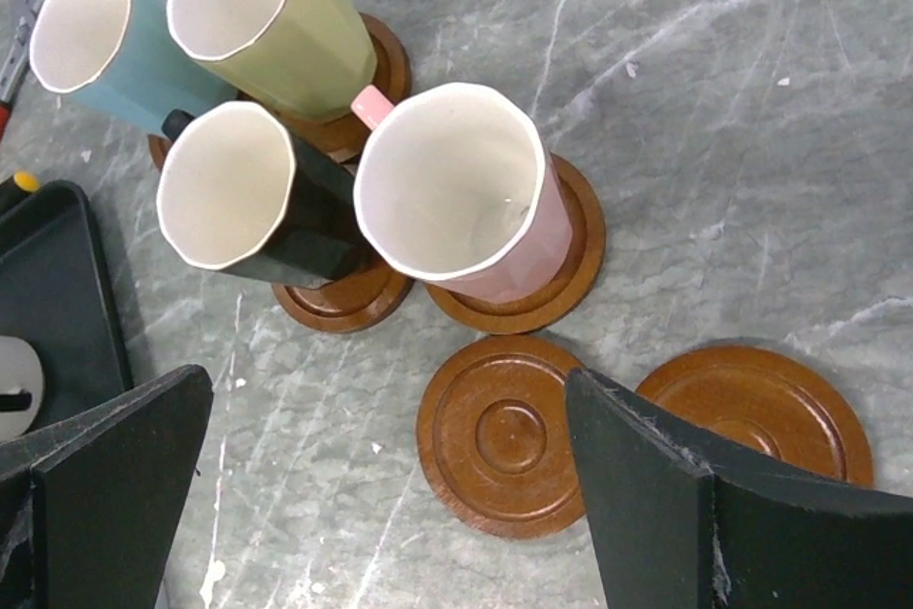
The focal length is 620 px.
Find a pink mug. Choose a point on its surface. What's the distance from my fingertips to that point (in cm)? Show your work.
Where the fingertips would meet: at (386, 379), depth ≈ 14.9 cm
Pink mug: at (460, 211), depth ≈ 33.6 cm
Ahead = object depth − fingertip depth = 33.6 − 14.9 = 18.7 cm
Right of the fingertips ≈ 3.2 cm
Down from the fingertips ≈ -6.8 cm
Distance = √(ahead² + right² + down²) = √(18.7² + 3.2² + (-6.8)²) = 20.2 cm
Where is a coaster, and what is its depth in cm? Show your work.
Pixel: (494, 440)
Edge pixels: (497, 338), (501, 535)
Size in the image = √((501 − 497)² + (535 − 338)²) = 197 px
Physical size ≈ 10.7 cm
Distance from the camera = focal length × physical size ÷ size in the image = 620 × 10.7 ÷ 197 = 33.7 cm
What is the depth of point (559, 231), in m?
0.281
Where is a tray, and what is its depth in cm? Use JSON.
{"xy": [20, 286], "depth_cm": 53.1}
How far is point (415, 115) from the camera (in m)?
0.267
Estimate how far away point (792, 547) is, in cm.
6.1
